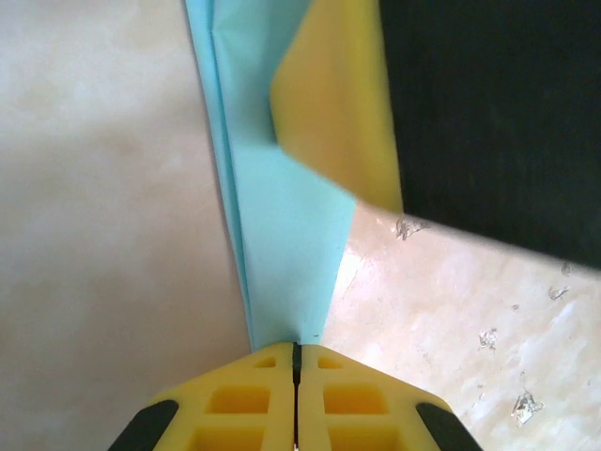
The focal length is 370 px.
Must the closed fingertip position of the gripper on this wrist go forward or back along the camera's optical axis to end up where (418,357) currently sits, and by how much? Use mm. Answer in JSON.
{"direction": "forward", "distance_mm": 20}

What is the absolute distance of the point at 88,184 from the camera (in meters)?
0.071

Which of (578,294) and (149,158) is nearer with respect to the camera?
(149,158)

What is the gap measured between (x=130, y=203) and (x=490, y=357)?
0.126 meters

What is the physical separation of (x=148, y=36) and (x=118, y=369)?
6.9cm

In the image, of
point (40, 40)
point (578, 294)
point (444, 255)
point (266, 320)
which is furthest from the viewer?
point (578, 294)

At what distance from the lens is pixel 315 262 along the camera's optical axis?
9.4 centimetres

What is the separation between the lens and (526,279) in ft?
0.426

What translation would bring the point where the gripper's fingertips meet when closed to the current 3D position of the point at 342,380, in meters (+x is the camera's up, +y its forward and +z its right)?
(0.005, -0.022, 0.009)

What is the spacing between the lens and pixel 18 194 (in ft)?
0.219

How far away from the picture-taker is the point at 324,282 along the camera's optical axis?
0.314 feet

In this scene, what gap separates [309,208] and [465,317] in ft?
0.225

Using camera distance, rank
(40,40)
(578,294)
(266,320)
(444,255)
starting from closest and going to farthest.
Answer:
(40,40)
(266,320)
(444,255)
(578,294)

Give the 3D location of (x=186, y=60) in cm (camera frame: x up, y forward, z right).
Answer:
(3.4, 7.5, -2.2)

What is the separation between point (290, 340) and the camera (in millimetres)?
94

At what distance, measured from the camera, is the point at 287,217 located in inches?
3.49

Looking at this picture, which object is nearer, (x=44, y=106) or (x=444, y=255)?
(x=44, y=106)

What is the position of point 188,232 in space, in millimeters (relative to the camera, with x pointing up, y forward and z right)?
(-1, 80, -23)

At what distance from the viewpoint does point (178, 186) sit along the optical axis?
0.255 feet

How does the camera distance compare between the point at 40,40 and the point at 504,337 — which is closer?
the point at 40,40

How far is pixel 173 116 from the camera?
0.075m

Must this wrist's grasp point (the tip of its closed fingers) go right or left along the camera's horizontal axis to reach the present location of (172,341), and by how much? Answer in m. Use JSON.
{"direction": "left", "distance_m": 0.028}

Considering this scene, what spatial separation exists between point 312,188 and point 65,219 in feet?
0.173

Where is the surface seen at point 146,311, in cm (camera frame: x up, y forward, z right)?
(-1.8, 7.9, -3.2)

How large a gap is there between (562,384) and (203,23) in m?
0.182

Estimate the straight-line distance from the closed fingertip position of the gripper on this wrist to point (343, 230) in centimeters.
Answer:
3.6
